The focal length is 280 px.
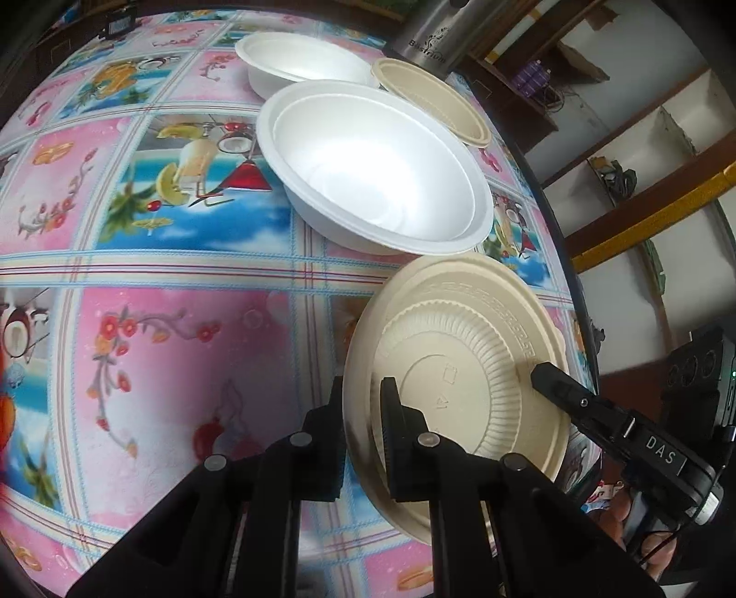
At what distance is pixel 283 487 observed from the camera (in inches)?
2.27

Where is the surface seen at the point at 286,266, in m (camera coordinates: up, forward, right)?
(0.025, 0.151, -0.043)

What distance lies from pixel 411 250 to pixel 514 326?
0.09 meters

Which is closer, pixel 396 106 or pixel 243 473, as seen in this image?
pixel 243 473

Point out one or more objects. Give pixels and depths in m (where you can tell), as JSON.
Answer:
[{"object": "steel canister", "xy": [441, 32]}, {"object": "beige bowl", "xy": [433, 101], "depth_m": 0.270}, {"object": "beige ribbed plate", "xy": [459, 349], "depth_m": 0.163}]

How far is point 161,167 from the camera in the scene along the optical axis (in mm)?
132

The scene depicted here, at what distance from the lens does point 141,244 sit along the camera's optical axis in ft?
0.38

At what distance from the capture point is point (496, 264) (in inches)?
5.52

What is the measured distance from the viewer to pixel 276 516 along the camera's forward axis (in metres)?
0.05

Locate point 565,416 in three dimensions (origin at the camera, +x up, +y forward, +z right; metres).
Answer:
(-0.064, 0.133, 0.123)

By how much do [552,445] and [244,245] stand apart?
21.6 cm

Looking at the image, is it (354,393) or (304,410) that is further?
(304,410)

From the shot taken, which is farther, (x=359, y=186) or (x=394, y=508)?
(x=359, y=186)

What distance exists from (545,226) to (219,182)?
1.278 ft

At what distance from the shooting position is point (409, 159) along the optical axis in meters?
0.19

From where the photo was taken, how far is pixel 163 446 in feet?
0.31

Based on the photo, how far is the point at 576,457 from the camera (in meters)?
0.21

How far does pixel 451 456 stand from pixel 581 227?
146.1 centimetres
